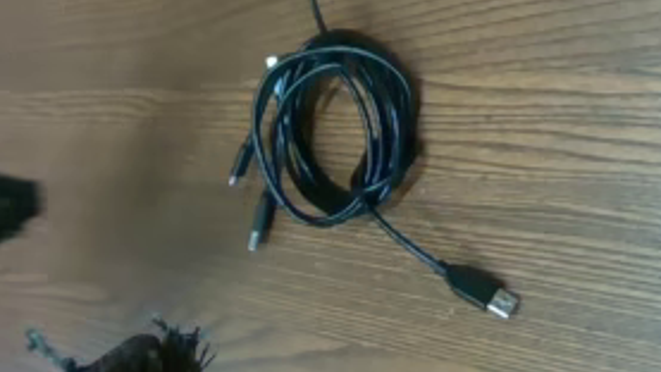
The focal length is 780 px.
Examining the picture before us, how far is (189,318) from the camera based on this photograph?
0.602 metres

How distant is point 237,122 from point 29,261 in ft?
0.985

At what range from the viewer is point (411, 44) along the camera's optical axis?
1.500 feet

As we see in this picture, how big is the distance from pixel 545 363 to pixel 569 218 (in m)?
0.077

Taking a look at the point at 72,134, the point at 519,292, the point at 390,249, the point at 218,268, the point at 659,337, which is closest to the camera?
the point at 659,337

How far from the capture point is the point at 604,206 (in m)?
0.375

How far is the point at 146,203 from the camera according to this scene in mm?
637

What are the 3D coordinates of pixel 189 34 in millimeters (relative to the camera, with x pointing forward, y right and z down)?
(602, -104, -116)

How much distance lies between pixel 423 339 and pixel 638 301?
134mm

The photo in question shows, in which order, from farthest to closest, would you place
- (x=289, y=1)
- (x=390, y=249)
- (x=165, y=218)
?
1. (x=165, y=218)
2. (x=289, y=1)
3. (x=390, y=249)

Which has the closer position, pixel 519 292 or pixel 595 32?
pixel 595 32

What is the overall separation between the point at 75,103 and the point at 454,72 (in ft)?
1.301

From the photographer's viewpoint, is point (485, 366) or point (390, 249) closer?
point (485, 366)

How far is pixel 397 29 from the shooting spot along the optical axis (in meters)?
0.465

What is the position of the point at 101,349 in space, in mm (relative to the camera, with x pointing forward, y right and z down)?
(679, -179, 128)

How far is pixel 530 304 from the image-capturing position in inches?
15.95

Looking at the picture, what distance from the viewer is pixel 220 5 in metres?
0.578

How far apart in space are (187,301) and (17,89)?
1.025 feet

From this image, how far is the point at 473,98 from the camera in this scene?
16.84 inches

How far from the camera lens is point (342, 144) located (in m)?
0.496

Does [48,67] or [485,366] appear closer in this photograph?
[485,366]

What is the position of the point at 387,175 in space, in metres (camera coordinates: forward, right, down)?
(0.449, 0.034, -0.007)

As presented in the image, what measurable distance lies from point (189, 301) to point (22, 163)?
0.270m
